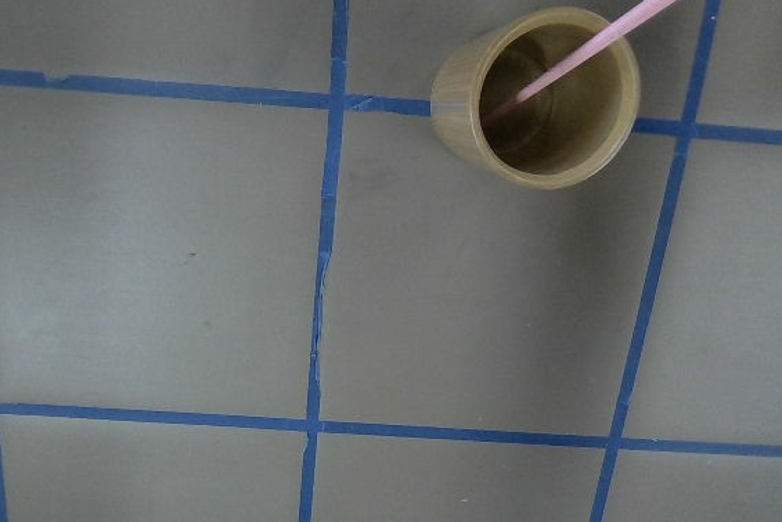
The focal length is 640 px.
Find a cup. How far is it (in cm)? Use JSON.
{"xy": [555, 140], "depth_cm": 38.5}
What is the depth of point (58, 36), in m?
0.409
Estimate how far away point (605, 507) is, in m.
0.524
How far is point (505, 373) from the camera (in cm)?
48.6
